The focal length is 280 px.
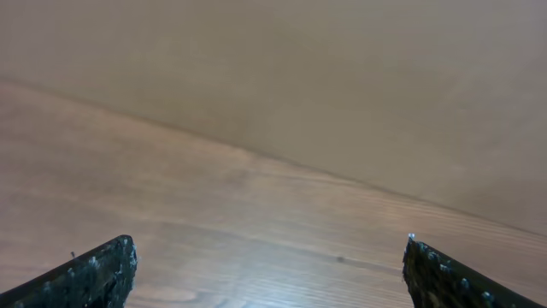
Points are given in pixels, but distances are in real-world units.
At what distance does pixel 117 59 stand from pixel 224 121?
0.187 metres

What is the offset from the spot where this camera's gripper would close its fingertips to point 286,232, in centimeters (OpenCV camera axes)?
(2.1, 9.3, 35.7)

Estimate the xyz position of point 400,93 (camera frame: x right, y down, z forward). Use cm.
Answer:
(18.6, -9.0, 40.8)

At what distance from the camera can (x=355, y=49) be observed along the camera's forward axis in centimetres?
36.6

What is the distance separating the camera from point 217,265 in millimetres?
389

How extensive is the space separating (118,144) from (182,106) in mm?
120

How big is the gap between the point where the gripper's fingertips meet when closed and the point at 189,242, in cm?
33.6

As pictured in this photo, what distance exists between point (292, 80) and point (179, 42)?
0.555 ft

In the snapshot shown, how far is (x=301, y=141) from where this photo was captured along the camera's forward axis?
50.6cm

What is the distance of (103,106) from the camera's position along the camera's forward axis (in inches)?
19.12

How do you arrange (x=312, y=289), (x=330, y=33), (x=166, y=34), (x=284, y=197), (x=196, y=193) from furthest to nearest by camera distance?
(x=284, y=197), (x=196, y=193), (x=312, y=289), (x=166, y=34), (x=330, y=33)

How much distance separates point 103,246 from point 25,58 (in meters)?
0.524

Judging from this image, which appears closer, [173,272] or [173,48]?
[173,272]

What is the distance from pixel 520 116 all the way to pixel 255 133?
0.413 metres

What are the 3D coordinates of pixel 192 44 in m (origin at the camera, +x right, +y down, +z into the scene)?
(-0.114, -0.153, 0.387)

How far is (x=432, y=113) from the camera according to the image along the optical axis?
16.85 inches

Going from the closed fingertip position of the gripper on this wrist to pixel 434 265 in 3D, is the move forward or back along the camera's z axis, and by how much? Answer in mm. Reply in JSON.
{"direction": "back", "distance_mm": 17}

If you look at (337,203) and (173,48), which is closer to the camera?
(173,48)

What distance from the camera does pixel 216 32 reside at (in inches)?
14.59

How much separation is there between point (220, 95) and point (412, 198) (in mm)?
449

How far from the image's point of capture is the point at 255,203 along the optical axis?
1.530 ft

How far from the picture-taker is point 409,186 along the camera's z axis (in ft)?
1.858

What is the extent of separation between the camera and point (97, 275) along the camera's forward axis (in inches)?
2.94

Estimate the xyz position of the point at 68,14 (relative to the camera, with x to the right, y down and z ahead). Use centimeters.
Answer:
(-27.9, -19.0, 37.3)

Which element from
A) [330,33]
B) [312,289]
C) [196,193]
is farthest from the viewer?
[196,193]

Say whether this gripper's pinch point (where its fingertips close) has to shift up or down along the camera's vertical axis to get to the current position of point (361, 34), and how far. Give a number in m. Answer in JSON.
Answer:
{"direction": "up", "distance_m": 0.185}

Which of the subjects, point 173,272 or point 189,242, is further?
point 189,242
